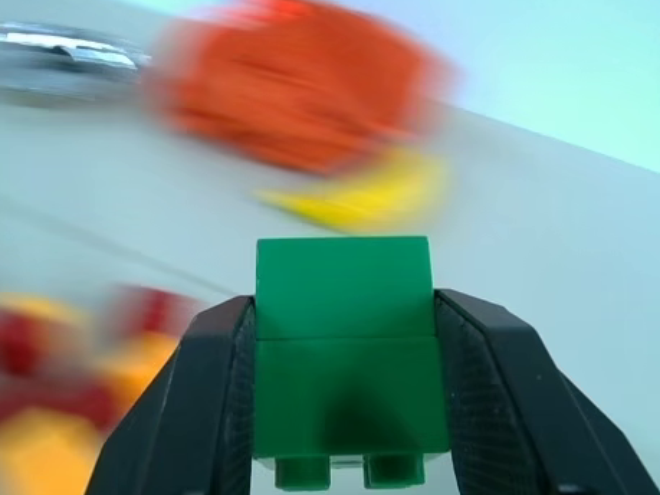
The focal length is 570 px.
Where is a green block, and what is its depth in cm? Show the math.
Position in the image: (322, 287)
Edge pixels: (256, 289), (431, 286)
Size in the image = sqrt((431 - 256)**2 + (289 - 286)**2) = 175 px
Real size ~ 3.1 cm
Distance = focal length * real size / size in the image = 570 * 3.1 / 175 = 10.1 cm
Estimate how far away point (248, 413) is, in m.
0.085
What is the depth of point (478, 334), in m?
0.077
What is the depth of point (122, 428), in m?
0.066
